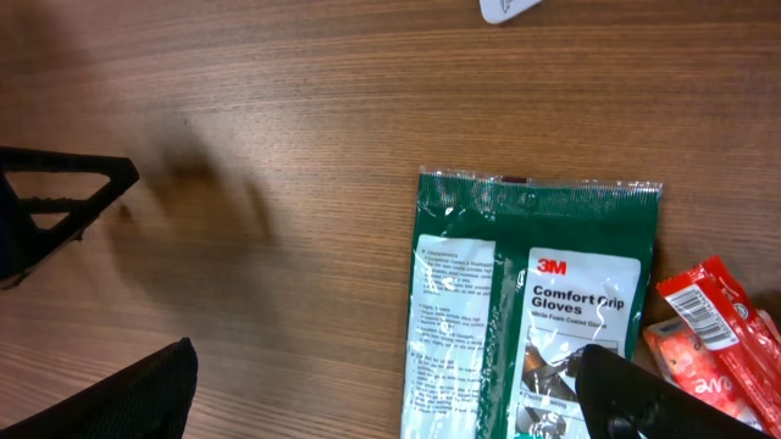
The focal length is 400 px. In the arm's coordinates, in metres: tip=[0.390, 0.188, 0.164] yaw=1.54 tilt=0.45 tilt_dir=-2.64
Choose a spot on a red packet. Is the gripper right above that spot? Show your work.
Red packet: pixel (692, 293)
Spot straight below the gripper: (447, 262)
Error right in the image ~ 0.127 m
Error up in the image ~ -0.006 m
Image right, in the arm's axes = (cos(yaw), sin(yaw)) = (cos(1.54), sin(1.54)) = (0.031, 1.000)
Image up, in the arm's axes = (-sin(yaw), cos(yaw)) = (-1.000, 0.031)
Move = error right * image right + error up * image up = 0.127 * (0.031, 1.000) + (-0.006) * (-1.000, 0.031) = (0.010, 0.127) m
Target = tip + move = (0.390, 0.188) + (0.010, 0.127) = (0.400, 0.315) m
Distance to move = sqrt(0.010**2 + 0.127**2) = 0.127 m
Lined up (within 0.02 m)? 0.127 >= 0.02, so no
